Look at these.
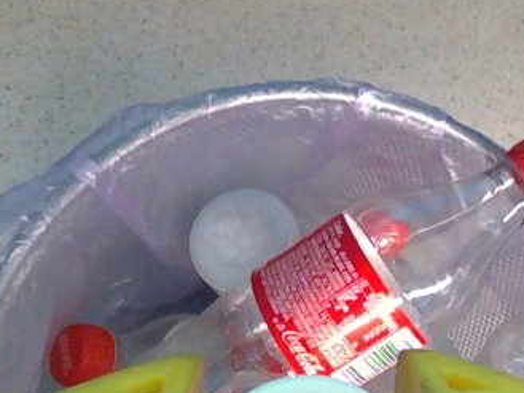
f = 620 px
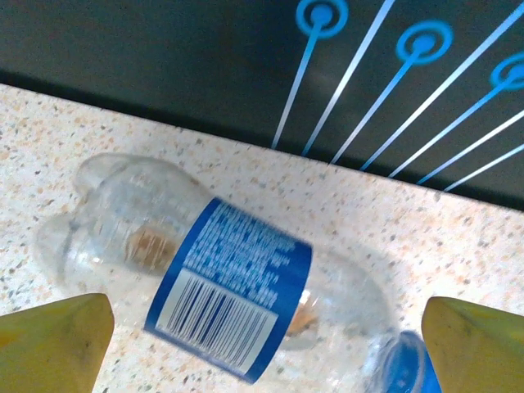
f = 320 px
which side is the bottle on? Left
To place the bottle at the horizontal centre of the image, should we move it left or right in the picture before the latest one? Left
